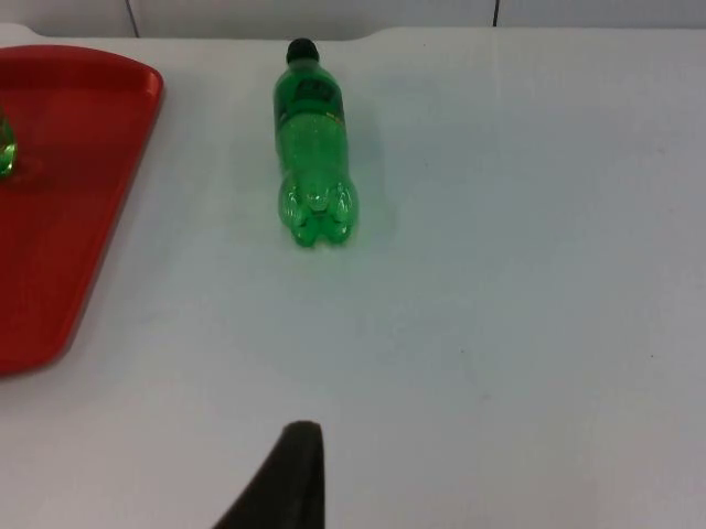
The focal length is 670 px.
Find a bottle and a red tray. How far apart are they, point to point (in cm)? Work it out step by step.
Bottle: pixel (317, 193), depth ≈ 49.9 cm
Red tray: pixel (79, 105), depth ≈ 65.3 cm
Gap in the image plane ≈ 25.8 cm
Depth gap = 65.3 - 49.9 = 15.4 cm
Distance = sqrt(gap in the image plane^2 + depth gap^2) = sqrt(25.8^2 + 15.4^2) = 30.0 cm
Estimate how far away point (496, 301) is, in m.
0.48
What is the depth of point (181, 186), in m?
0.58
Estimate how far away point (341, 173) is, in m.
0.52
